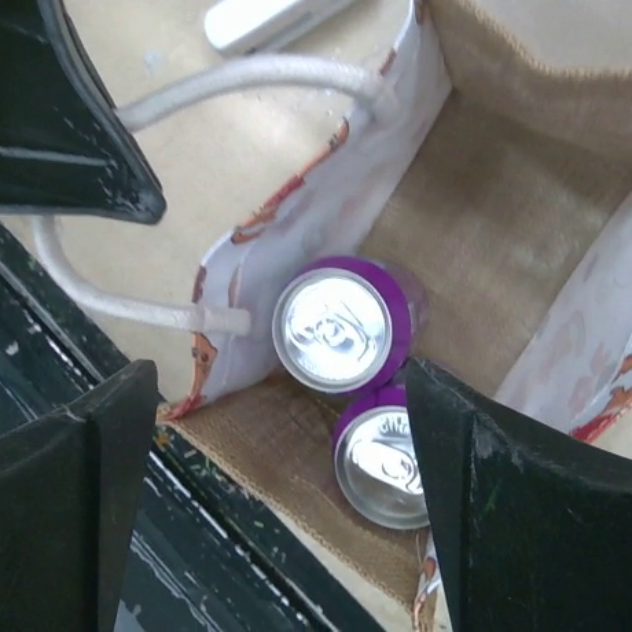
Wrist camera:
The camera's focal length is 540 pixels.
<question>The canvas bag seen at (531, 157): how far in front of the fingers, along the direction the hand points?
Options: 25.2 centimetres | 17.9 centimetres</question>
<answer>17.9 centimetres</answer>
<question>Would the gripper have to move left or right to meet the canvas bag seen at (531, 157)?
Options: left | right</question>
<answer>right</answer>
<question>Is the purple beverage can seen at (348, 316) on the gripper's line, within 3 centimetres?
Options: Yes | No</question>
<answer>No</answer>
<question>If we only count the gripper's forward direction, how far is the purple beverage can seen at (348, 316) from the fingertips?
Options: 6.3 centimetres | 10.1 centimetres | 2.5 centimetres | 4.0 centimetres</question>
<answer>6.3 centimetres</answer>
